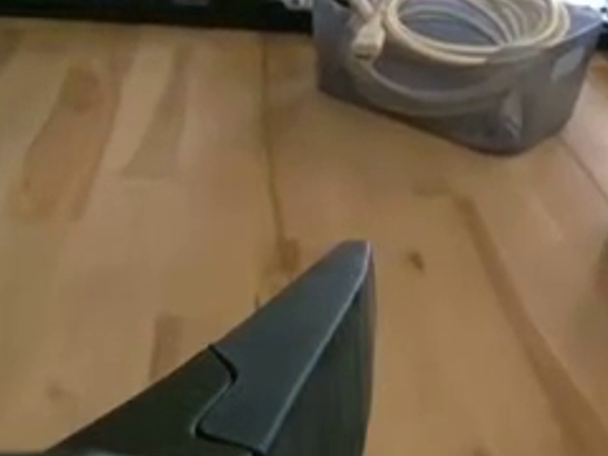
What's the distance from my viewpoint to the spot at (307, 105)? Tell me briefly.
I'd say 606 millimeters.
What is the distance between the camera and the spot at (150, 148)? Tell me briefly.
Roughly 528 millimeters from the viewpoint.
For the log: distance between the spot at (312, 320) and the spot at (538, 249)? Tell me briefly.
About 390 millimeters.
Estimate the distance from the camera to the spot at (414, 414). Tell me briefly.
That's 337 millimeters.
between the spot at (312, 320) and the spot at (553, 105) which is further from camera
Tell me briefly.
The spot at (553, 105) is further away.
